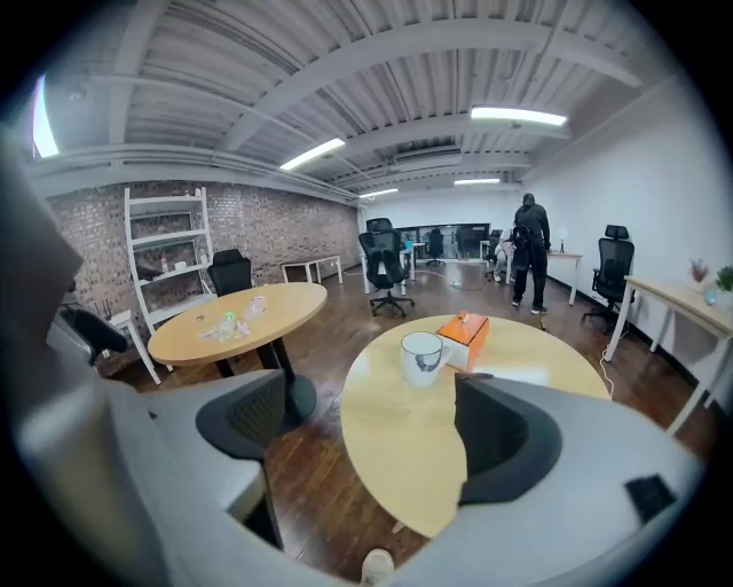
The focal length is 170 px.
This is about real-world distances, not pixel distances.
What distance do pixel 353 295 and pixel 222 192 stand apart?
3031mm

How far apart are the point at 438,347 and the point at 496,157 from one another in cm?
504.1

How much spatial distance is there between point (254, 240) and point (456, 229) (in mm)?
5679

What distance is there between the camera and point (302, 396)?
1070mm

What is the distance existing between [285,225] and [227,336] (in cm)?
376.5

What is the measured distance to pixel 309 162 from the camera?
10.395 feet

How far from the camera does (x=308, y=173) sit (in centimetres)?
386.1

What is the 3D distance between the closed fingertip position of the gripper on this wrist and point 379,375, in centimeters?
28.4

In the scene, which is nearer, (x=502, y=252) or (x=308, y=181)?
(x=502, y=252)

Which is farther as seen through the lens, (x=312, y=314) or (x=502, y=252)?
(x=502, y=252)

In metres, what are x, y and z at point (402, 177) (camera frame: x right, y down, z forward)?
(1.056, -3.335, 4.646)

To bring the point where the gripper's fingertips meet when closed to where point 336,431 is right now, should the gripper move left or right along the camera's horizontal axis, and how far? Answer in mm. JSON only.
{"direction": "left", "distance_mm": 174}

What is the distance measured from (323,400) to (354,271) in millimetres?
4808

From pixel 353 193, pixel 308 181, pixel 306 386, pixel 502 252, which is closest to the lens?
pixel 306 386

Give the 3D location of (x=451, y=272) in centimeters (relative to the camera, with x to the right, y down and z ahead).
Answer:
(223.2, -40.7, 430.2)

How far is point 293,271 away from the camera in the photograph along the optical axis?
3.936 meters

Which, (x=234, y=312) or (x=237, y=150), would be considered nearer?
(x=234, y=312)

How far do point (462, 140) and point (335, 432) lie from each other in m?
4.754

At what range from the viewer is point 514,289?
203.9 cm

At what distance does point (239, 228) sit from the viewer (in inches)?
103.34

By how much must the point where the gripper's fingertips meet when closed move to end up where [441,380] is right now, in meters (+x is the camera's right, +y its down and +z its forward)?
(0.159, 0.137, 0.209)

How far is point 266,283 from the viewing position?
3199mm

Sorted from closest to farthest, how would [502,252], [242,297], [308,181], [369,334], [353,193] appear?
[242,297]
[369,334]
[502,252]
[308,181]
[353,193]

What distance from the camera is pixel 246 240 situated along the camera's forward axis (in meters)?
2.767

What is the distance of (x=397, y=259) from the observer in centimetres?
206.3

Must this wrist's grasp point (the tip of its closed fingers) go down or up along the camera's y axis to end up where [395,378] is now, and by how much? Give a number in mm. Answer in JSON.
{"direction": "down", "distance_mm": 139}

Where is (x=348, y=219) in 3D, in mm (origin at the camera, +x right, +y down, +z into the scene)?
(-700, -2538, 6168)
